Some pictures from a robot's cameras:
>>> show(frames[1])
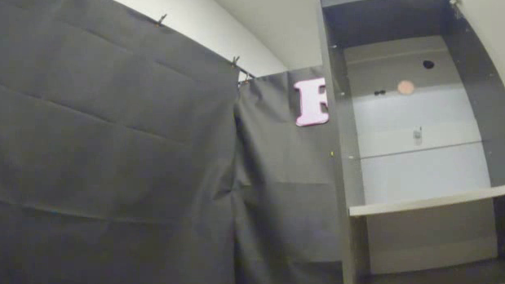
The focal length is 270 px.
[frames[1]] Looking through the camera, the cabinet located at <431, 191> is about 56 cm away.
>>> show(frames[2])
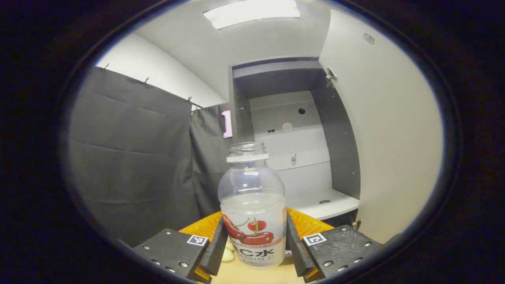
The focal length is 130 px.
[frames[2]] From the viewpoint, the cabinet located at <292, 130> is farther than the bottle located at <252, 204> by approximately 49 cm.
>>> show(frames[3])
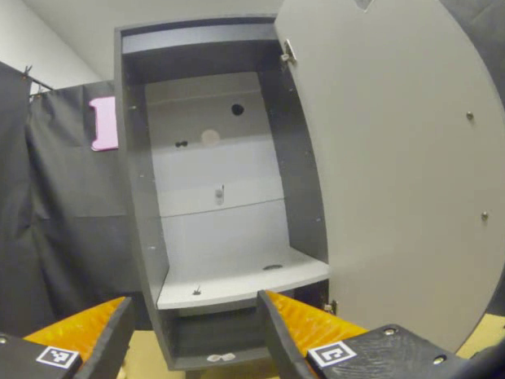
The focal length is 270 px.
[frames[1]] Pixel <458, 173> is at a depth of 53 cm.
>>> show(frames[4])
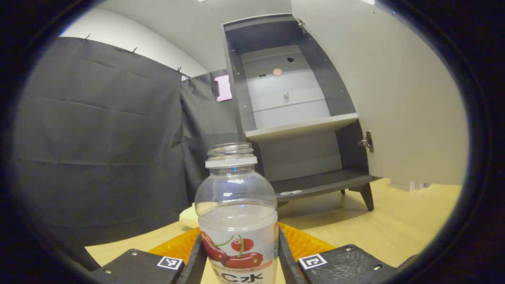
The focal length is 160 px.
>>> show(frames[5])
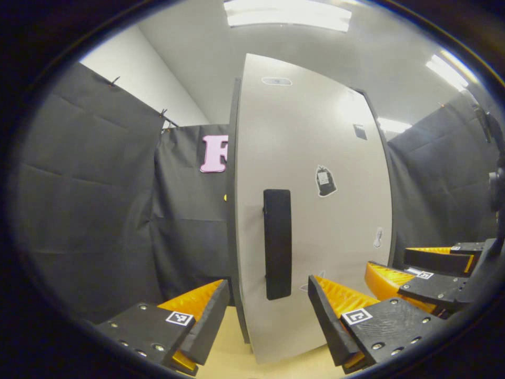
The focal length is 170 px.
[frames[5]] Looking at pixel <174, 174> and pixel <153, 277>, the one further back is pixel <174, 174>.
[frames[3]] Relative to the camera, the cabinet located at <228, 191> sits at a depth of 74 cm.
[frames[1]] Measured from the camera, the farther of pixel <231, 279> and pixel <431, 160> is pixel <231, 279>.
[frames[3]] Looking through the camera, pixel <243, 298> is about 47 cm away.
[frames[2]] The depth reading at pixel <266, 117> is 61 cm.
